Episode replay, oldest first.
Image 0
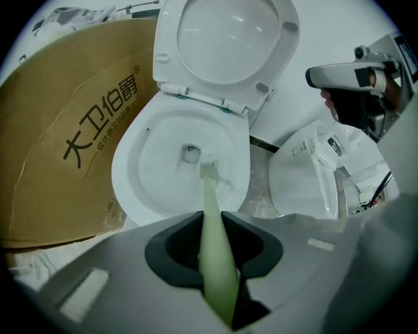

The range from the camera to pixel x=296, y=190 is 481 mm.
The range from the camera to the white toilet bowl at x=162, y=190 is 285 mm.
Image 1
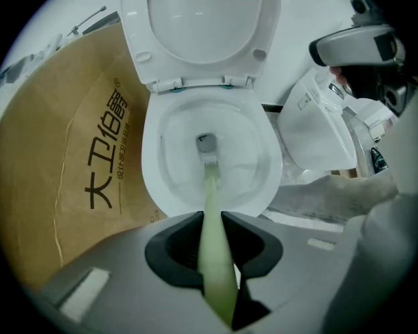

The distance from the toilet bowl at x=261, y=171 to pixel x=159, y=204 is 259 mm.
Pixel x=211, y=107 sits 332 mm from the camera.
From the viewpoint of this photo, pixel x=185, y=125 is 352 mm away.
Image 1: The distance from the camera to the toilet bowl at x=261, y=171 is 253 mm.
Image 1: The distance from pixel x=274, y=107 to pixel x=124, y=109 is 1020 mm.
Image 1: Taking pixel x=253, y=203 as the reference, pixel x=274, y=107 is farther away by 508 mm.
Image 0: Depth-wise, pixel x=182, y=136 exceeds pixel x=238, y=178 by 153 mm.
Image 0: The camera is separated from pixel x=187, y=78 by 245 mm.
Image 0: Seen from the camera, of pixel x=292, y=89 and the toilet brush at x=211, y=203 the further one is pixel x=292, y=89.
